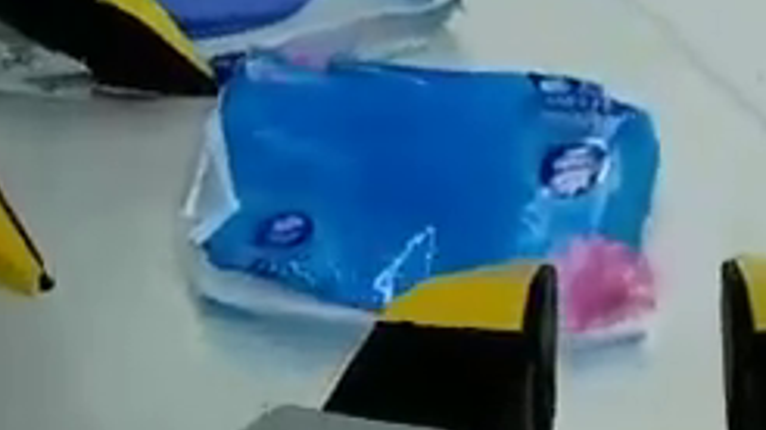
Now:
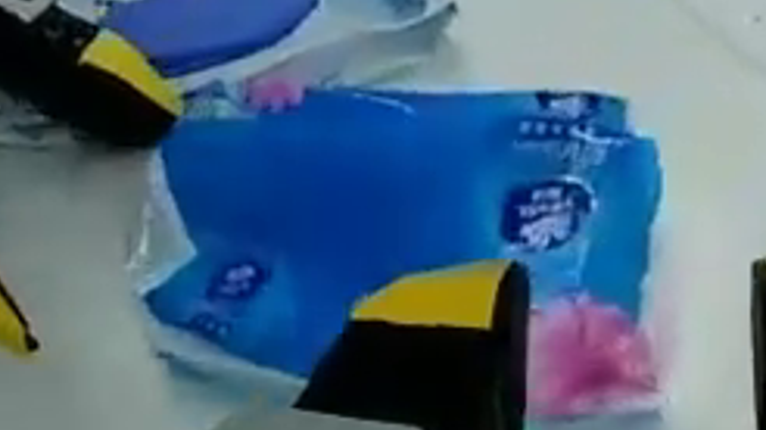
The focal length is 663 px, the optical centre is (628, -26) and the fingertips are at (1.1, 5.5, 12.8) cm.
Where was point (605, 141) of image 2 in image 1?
[617, 114]
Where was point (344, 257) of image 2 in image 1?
[392, 209]
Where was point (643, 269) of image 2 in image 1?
[645, 213]
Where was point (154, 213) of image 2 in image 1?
[208, 164]
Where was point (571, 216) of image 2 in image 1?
[591, 170]
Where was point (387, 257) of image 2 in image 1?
[425, 214]
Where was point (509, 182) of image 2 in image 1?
[544, 142]
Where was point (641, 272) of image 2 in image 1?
[644, 215]
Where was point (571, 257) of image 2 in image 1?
[592, 204]
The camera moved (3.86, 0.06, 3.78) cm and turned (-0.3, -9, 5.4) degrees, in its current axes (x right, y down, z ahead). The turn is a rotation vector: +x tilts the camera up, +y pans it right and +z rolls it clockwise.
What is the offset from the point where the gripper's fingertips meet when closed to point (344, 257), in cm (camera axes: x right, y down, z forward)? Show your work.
Same point in image 1: (392, 209)
Lens distortion: too large to triangulate
Depth by eye: about 13.7 cm
Right of the camera: about -6.8 cm
Down from the camera: about 6.7 cm
Offset = (right, down, depth) - fingertips = (-6.8, 6.7, 13.7) - (1.1, 5.5, 12.8) = (-7.9, 1.2, 0.9) cm
Between the fingers? no
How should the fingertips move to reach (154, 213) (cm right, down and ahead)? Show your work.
Same point in image 1: (208, 164)
Lens distortion: too large to triangulate
Depth by eye: about 13.3 cm
Right of the camera: about -12.5 cm
Down from the camera: about 6.3 cm
Offset = (right, down, depth) - fingertips = (-12.5, 6.3, 13.3) - (1.1, 5.5, 12.8) = (-13.6, 0.8, 0.5) cm
Between the fingers? no
